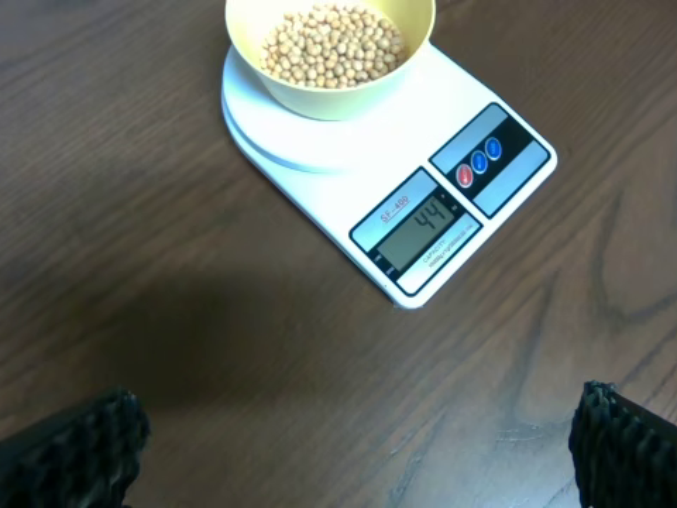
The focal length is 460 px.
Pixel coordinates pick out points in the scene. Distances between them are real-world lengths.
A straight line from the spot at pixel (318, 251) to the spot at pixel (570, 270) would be 16.3 cm long.
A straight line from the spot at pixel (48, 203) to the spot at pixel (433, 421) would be 28.4 cm long.
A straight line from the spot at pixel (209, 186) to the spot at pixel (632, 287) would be 28.5 cm long.
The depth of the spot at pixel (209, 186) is 31.4 cm.
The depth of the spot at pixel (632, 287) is 28.1 cm.
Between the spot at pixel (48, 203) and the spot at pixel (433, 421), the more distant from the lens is the spot at pixel (48, 203).
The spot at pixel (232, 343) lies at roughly 27.7 cm from the camera.
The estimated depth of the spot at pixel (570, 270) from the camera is 28.7 cm.
